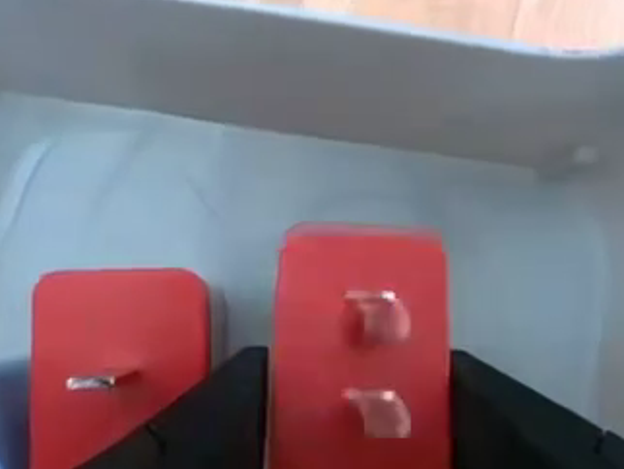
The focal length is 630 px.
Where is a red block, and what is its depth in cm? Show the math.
Position in the image: (361, 334)
Edges: (272, 375), (448, 375)
Span in the image = 448 − 272 = 176 px
Real span ≈ 2.7 cm
Depth = focal length × real span / span in the image = 630 × 2.7 / 176 = 9.7 cm
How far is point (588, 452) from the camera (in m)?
0.068
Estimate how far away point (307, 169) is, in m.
0.160
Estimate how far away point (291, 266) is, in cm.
9.8
